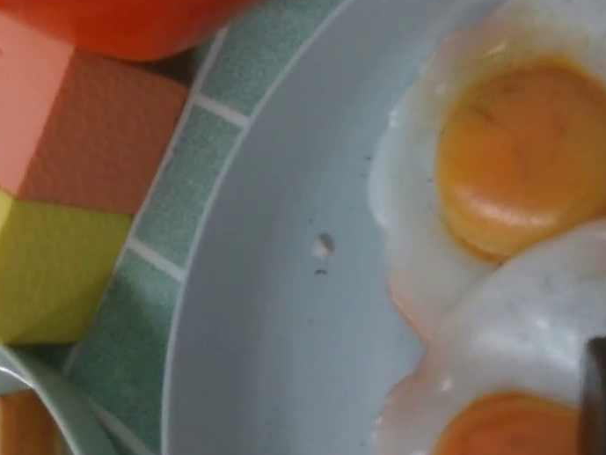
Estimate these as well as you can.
Question: Say the depth of the surface at <221, 187>.
A. 177 mm
B. 121 mm
C. 57 mm
D. 83 mm
Answer: A

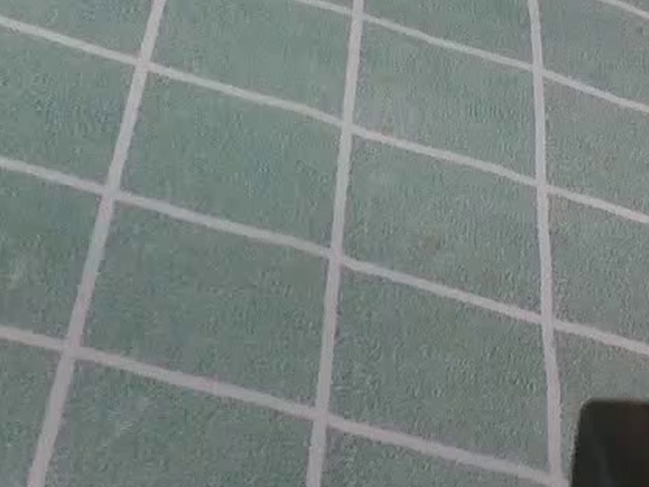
Question: Say the depth of the surface at <595, 95>.
A. 726 mm
B. 379 mm
C. 1390 mm
Answer: B

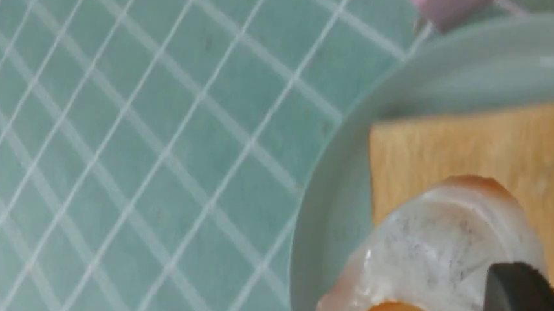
Question: Say the depth of the surface at <321, 55>.
A. 694 mm
B. 460 mm
C. 306 mm
D. 203 mm
Answer: C

